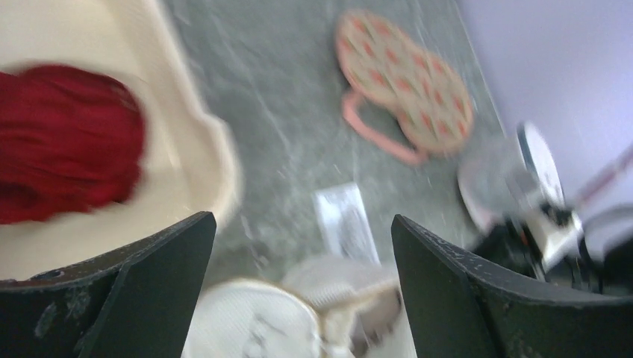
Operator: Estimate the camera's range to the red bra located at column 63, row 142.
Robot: 32.6 centimetres.
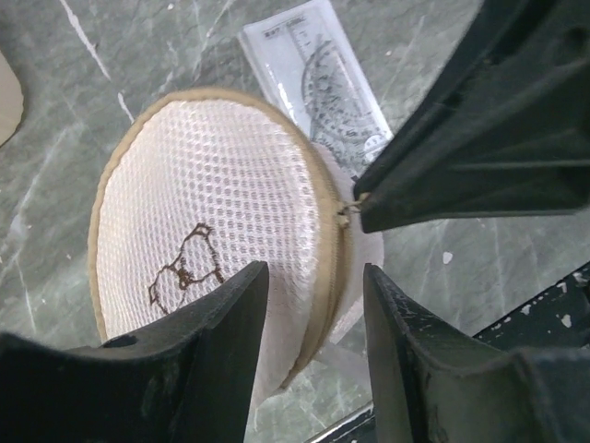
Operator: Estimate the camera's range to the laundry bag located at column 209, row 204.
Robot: 17.4 centimetres.
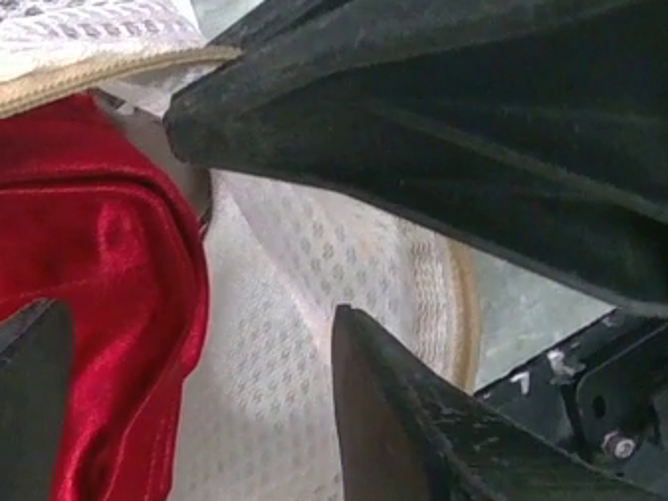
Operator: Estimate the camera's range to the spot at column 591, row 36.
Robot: 9.8 centimetres.
